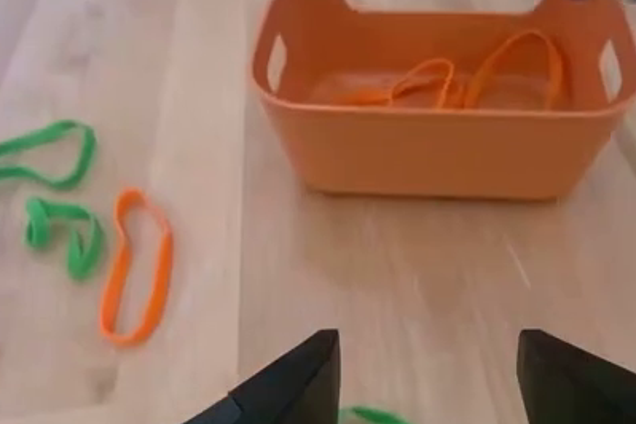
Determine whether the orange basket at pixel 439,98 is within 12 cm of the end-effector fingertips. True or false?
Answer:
false
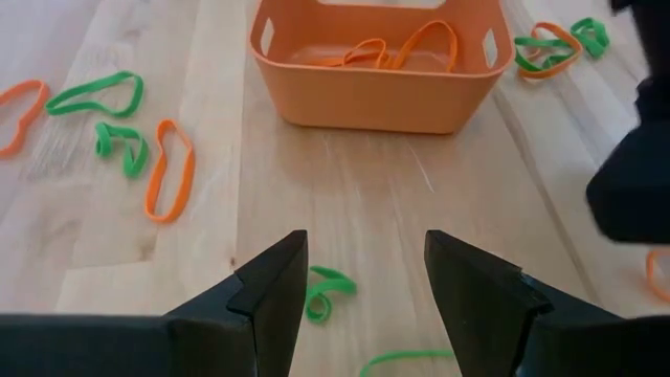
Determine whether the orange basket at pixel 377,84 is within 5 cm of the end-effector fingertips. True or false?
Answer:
false
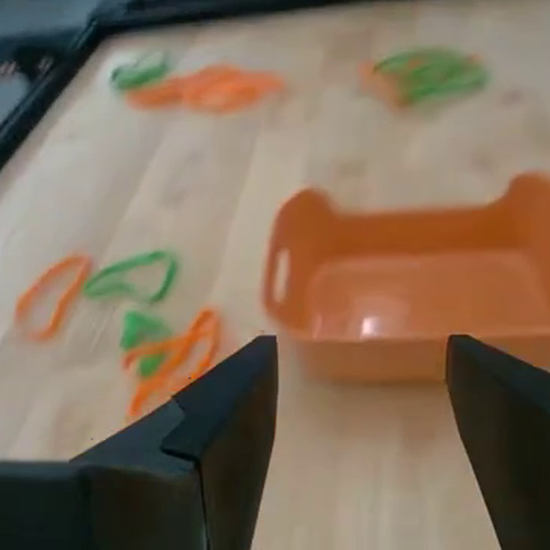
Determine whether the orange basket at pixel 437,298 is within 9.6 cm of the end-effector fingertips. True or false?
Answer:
false
